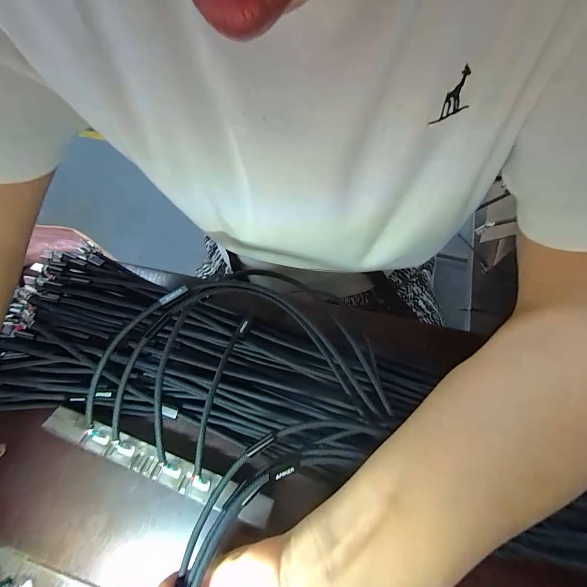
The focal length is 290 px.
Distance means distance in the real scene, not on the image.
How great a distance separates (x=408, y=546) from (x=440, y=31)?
0.226 metres

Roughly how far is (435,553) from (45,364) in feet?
0.970

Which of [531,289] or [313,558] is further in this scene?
[531,289]

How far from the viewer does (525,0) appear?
0.123 meters

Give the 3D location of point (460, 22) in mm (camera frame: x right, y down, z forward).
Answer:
(69, -112, 122)

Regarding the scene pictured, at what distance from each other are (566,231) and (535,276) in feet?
0.118

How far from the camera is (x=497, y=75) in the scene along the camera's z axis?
14.4 centimetres

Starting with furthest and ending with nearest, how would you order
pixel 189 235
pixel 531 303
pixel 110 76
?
pixel 189 235
pixel 531 303
pixel 110 76

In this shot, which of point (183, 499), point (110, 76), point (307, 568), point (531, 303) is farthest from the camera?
point (183, 499)

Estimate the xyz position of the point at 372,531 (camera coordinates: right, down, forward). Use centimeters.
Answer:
(3.7, 11.2, 13.8)

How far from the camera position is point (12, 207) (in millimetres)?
202

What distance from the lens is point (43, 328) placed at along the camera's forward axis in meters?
0.250

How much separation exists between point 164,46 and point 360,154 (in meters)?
0.117

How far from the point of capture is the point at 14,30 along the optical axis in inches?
5.56

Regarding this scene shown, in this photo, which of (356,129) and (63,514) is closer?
(356,129)

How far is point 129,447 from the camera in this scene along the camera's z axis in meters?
0.206

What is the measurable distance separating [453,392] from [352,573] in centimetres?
10.3

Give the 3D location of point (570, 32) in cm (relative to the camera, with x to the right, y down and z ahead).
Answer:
(11.4, -10.8, 12.2)

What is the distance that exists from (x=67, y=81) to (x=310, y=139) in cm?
13.5

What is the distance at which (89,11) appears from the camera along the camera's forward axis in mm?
141

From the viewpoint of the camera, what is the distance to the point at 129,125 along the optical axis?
17.3cm

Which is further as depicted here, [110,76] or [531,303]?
[531,303]

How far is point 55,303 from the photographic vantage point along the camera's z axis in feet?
0.852
